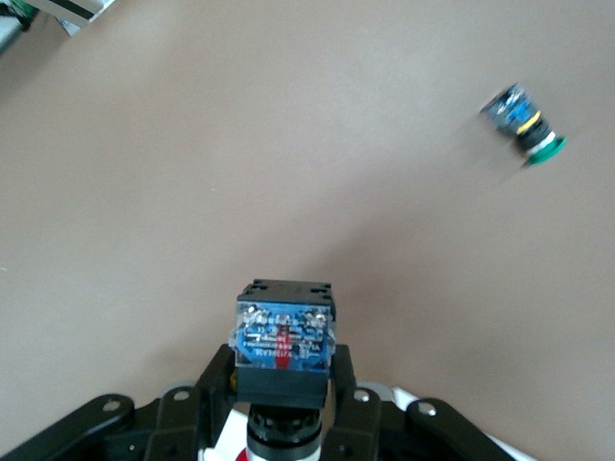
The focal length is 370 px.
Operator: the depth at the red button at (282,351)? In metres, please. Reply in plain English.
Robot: Along the camera's viewing axis, the red button at (282,351) is 0.128 m out.
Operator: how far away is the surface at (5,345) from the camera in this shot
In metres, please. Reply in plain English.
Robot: The z-distance from the camera to the surface at (5,345) is 0.527 m.
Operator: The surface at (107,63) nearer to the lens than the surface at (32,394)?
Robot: yes
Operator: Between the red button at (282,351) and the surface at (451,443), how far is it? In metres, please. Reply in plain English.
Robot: The segment joining the surface at (451,443) and the red button at (282,351) has a length of 0.058 m.
